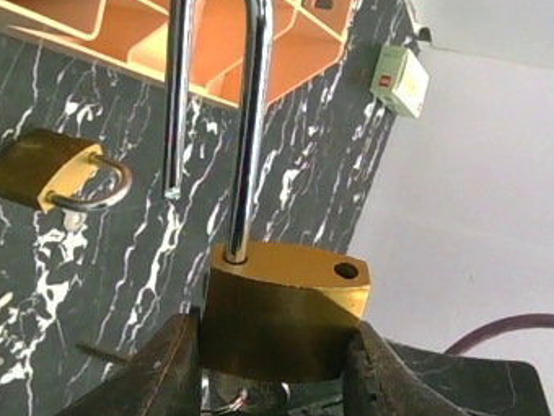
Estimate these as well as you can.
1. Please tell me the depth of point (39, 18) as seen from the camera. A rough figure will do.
25 centimetres
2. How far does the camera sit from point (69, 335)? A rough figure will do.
45 centimetres
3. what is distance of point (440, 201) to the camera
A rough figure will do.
91 centimetres
